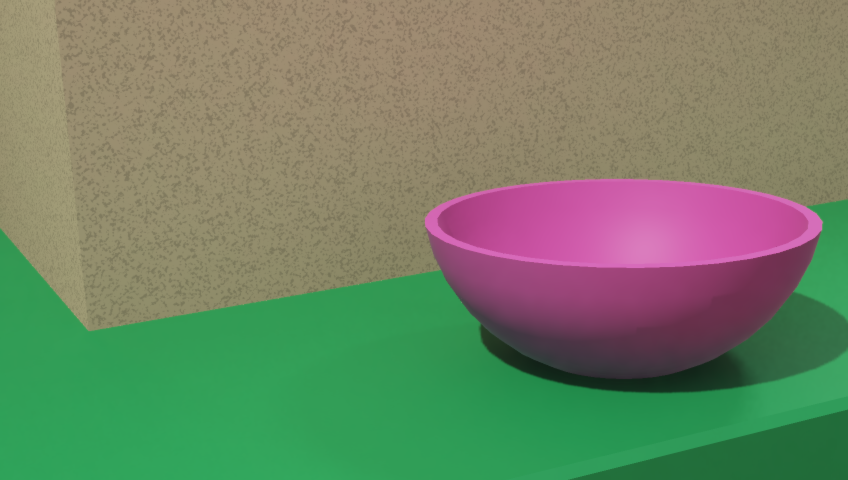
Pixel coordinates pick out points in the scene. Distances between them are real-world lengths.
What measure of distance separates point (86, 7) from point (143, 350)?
8.8 cm

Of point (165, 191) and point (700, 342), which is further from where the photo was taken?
point (165, 191)

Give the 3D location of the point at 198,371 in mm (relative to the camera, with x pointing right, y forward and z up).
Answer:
(-54, 278, -32)

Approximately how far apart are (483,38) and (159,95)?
3.97 inches

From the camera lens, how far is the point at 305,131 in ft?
1.079

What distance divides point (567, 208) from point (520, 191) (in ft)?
0.048

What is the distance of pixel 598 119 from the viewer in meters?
0.377

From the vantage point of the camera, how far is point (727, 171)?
409mm

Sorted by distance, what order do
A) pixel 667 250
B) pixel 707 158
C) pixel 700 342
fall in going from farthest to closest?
pixel 707 158 → pixel 667 250 → pixel 700 342

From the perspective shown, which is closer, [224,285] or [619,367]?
[619,367]

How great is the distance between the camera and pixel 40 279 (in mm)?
363

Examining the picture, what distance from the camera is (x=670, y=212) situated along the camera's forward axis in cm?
31.2

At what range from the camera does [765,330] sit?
29.5cm

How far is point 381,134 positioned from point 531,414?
0.400 feet

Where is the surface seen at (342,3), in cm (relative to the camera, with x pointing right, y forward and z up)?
(-2.3, 32.7, 6.7)

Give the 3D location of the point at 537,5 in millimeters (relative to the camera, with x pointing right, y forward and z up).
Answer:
(35, 357, 72)

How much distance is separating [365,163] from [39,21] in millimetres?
98

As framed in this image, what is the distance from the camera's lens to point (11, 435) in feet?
0.798

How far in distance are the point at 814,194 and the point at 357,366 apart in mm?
228

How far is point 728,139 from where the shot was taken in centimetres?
40.6

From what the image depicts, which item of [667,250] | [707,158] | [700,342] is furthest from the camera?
[707,158]

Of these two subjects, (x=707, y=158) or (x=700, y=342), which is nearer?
(x=700, y=342)

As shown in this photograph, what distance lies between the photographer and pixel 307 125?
0.329 metres
